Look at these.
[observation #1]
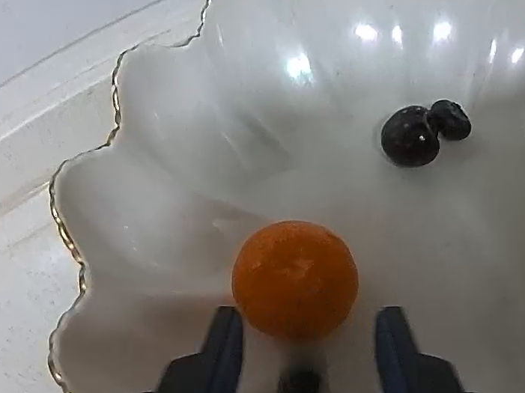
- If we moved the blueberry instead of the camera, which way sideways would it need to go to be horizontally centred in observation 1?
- left
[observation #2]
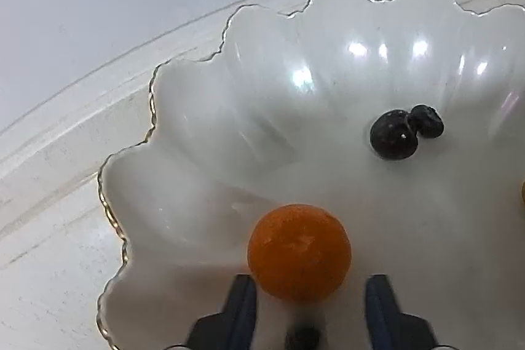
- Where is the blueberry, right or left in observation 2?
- right
